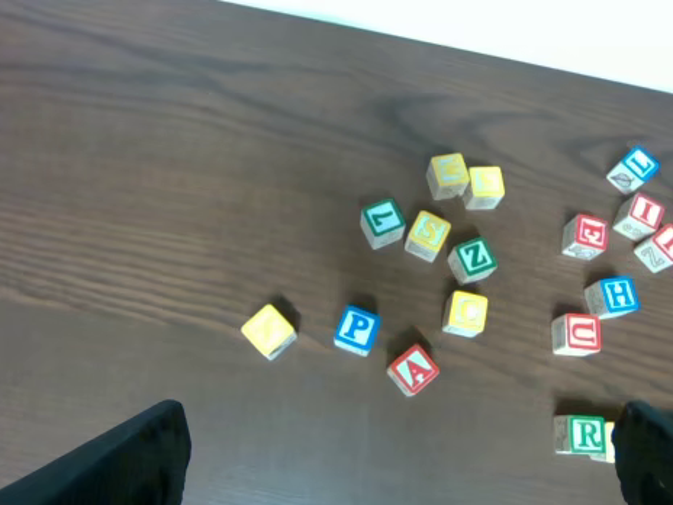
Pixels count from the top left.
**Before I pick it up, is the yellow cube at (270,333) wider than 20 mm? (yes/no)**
yes

